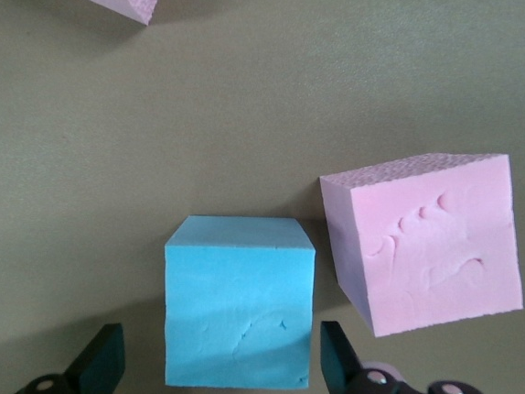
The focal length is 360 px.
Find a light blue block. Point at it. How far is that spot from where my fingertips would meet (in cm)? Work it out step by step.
Where the fingertips would meet: pixel (222, 330), depth ~ 16.4 cm
Light blue block: pixel (237, 302), depth ~ 14.0 cm
Ahead = object depth - fingertip depth = 14.0 - 16.4 = -2.4 cm
Right of the fingertips ~ 0.8 cm
Down from the fingertips ~ -2.0 cm
Straight-line distance = sqrt(ahead**2 + right**2 + down**2) = sqrt((-2.4)**2 + 0.8**2 + (-2.0)**2) = 3.2 cm
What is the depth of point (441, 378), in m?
0.21
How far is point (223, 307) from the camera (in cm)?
14.1
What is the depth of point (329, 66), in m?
0.18
